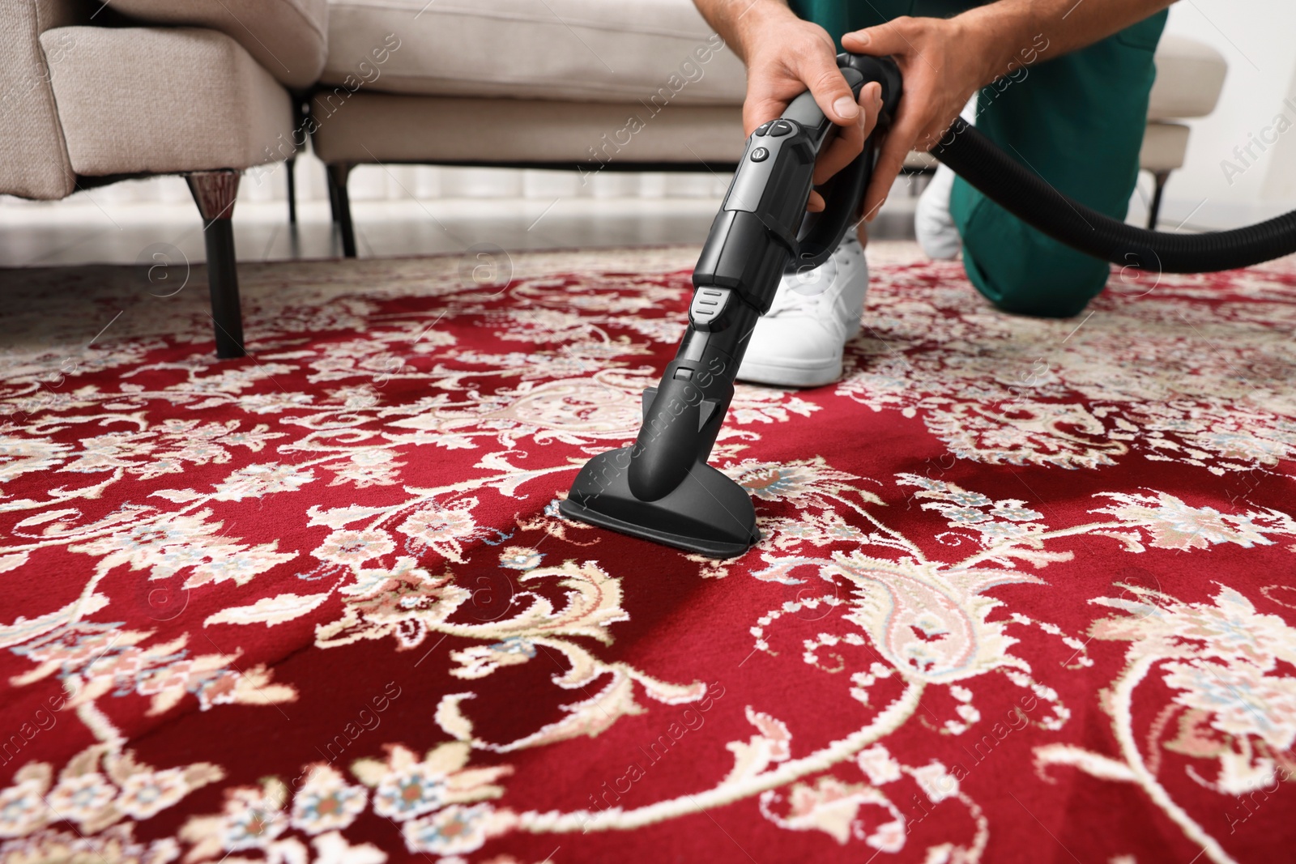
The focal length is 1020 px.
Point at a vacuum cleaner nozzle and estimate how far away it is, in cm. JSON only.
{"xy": [722, 334], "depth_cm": 70.9}
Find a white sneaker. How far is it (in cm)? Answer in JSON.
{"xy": [810, 323], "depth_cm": 111.0}
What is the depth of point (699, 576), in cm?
69.7
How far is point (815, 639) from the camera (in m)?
0.638
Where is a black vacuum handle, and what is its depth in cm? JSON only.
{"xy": [855, 172], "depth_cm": 82.6}
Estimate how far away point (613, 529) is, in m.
0.745
